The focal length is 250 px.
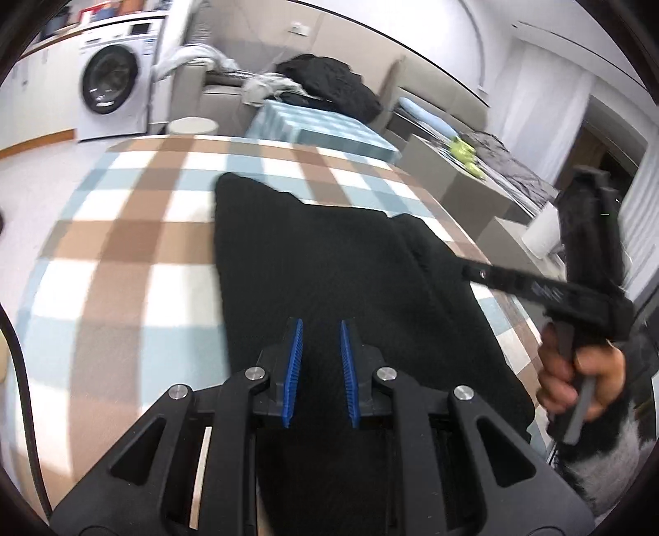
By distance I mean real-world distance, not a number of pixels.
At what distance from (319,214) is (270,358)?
0.23 meters

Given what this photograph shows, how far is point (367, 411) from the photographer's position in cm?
6.4

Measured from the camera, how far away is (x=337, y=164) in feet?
1.61

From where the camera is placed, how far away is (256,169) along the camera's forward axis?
0.37 metres

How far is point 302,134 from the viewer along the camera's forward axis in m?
0.96

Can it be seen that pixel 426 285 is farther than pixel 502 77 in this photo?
No

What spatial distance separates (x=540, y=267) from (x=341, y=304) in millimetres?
504

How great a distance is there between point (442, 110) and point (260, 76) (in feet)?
9.38

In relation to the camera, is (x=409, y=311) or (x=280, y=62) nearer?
(x=409, y=311)

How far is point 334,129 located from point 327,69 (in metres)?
0.88

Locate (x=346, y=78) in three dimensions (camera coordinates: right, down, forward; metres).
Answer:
(0.169, -1.340, 1.535)

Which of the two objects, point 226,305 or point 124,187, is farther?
point 124,187

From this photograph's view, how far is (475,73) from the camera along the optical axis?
8.522 feet

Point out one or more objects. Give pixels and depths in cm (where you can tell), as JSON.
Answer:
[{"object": "washing machine", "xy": [111, 78]}, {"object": "checked tablecloth", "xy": [123, 230], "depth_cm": 20.7}, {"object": "round white stool", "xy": [193, 123], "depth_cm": 115.1}, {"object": "black garment", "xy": [329, 264], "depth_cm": 23.8}]

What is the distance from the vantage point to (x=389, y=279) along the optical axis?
249 mm

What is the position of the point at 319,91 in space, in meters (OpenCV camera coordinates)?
(-0.029, -1.138, 1.454)

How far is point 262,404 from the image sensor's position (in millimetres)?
66

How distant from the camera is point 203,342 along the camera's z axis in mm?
167
